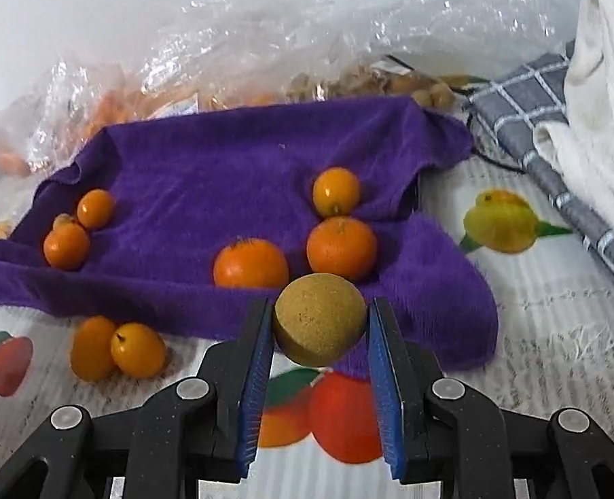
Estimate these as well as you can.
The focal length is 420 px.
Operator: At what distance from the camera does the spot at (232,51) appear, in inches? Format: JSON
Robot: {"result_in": 15.0}
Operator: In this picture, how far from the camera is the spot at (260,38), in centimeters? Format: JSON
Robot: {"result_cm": 37.5}
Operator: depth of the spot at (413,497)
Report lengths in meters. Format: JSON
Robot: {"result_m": 0.157}
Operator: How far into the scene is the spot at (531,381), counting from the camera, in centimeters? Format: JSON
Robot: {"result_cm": 18.0}
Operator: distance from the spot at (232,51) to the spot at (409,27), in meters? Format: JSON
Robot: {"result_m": 0.181}
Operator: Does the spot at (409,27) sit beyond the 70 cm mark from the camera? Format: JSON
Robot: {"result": false}
